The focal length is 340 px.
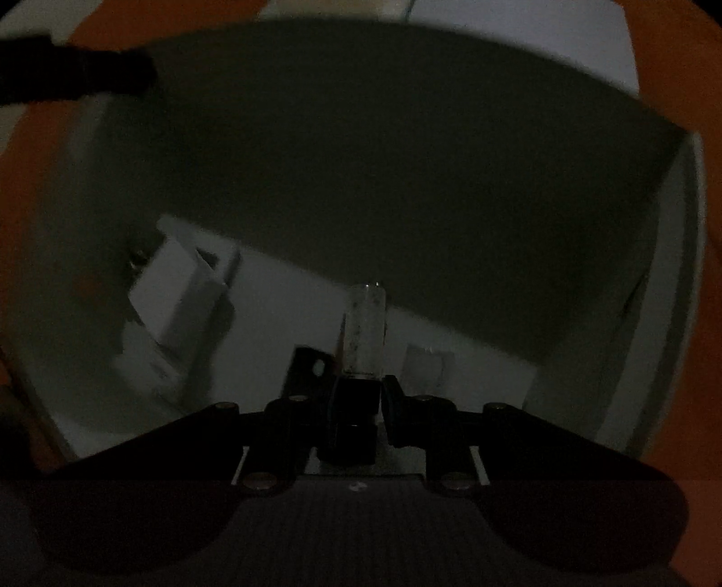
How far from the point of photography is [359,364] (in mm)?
135

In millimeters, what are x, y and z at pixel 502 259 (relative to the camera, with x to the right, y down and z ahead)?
(90, -36, 209)

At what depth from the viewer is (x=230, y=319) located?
0.22 m

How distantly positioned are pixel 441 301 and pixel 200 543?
0.638 feet

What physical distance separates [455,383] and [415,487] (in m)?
0.16

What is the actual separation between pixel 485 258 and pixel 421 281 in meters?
0.05

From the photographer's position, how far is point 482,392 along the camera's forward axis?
20.3 centimetres

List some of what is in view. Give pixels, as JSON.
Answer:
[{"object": "open box", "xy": [451, 180]}, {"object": "white block", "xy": [173, 294]}, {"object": "clear tube", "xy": [364, 332]}]

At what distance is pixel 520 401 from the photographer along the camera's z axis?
0.649 feet

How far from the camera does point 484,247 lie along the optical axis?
0.21 m

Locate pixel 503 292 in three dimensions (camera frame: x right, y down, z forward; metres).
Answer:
(0.090, -0.014, 0.208)

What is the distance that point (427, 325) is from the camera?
211 mm

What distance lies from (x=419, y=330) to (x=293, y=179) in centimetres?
14.1

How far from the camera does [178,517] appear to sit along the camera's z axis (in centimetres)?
4.2

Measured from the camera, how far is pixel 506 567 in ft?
0.11
